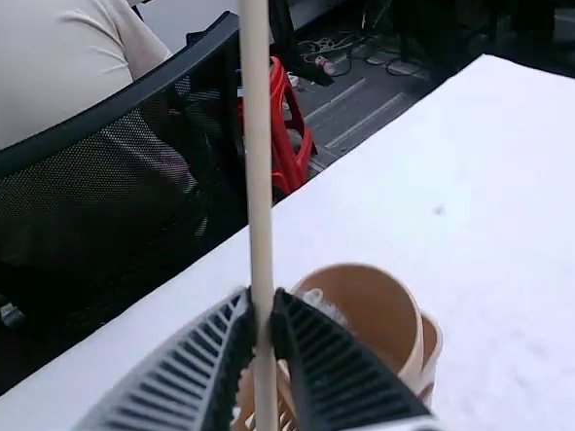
### Pixel (x=197, y=106) is further than pixel (x=104, y=127) by how much? [cm]
10.3 centimeters.

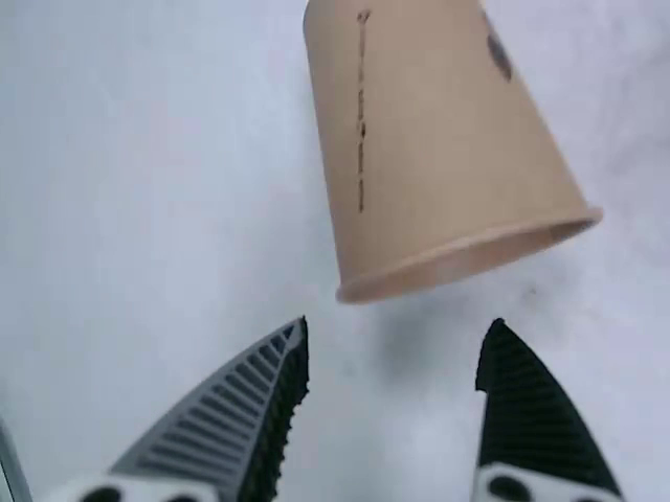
### Pixel (x=265, y=186) is further than pixel (x=529, y=196) by how much? [cm]
11.6 centimeters.

